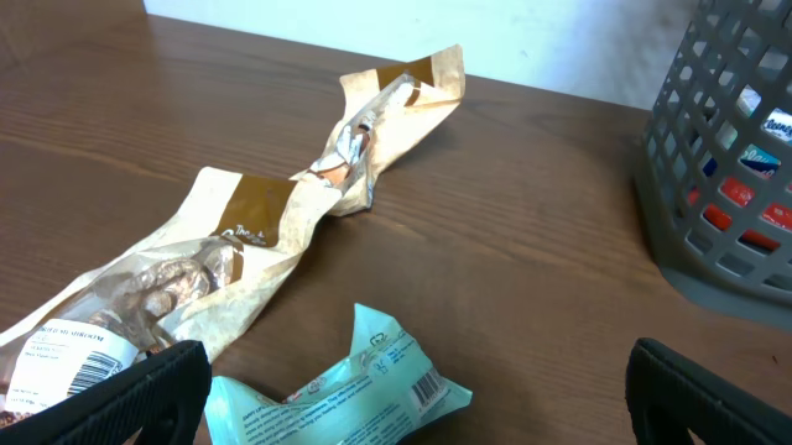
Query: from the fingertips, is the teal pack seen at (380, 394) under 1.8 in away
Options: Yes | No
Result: No
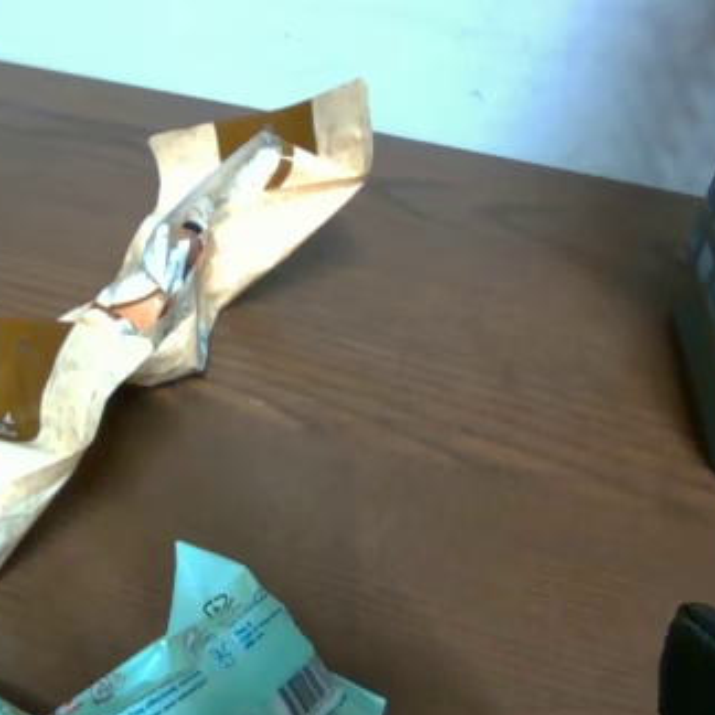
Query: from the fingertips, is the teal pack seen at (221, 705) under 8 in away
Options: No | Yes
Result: Yes
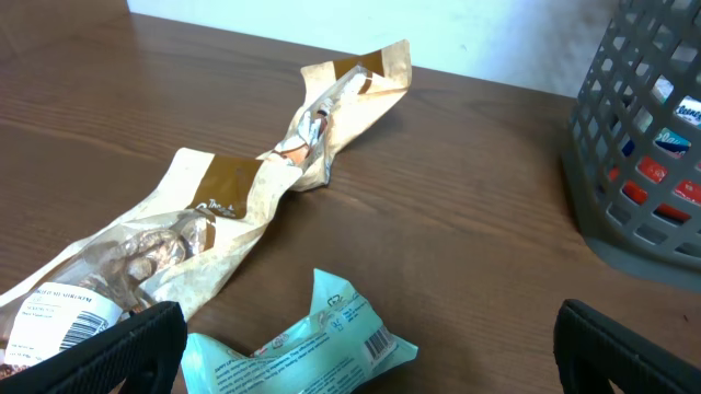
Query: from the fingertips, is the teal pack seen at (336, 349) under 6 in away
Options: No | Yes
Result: Yes
